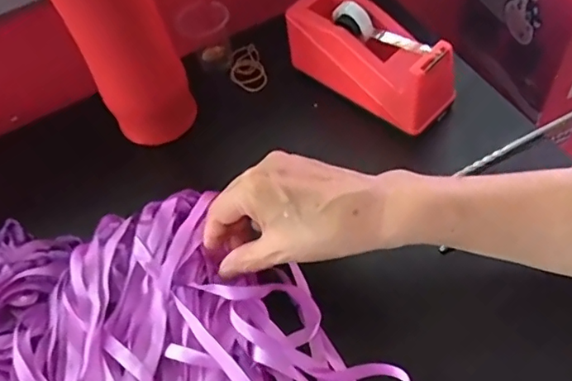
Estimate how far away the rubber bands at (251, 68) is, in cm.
54.8
